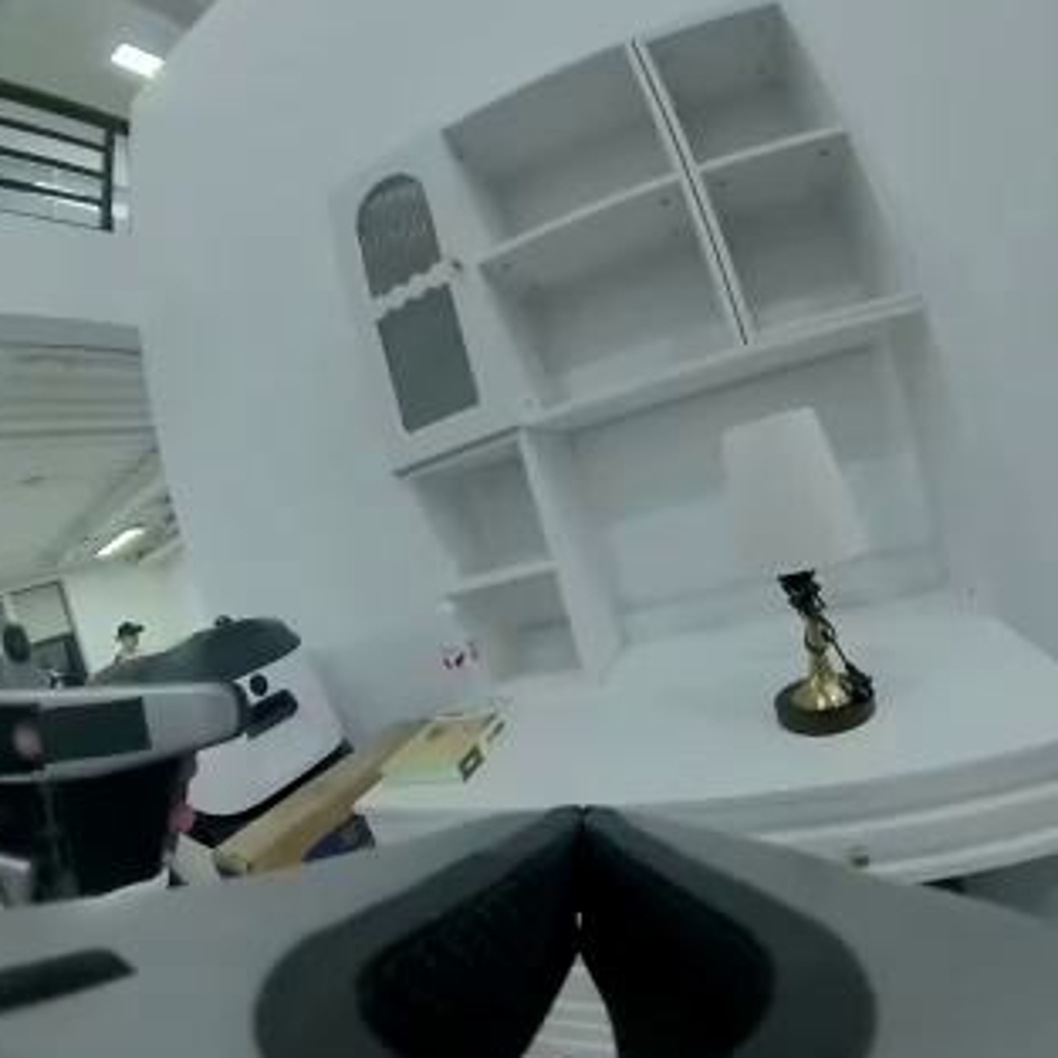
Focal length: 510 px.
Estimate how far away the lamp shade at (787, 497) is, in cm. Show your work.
Physical span ~ 17.3 cm
Opposite edges: (762, 422), (811, 569)
Span in the image = sqrt((811 - 762)**2 + (569 - 422)**2) = 155 px
Depth = focal length * physical span / span in the image = 510 * 17.3 / 155 = 56.9 cm
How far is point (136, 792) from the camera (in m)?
0.163
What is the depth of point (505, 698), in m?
1.024
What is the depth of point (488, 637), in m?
1.125
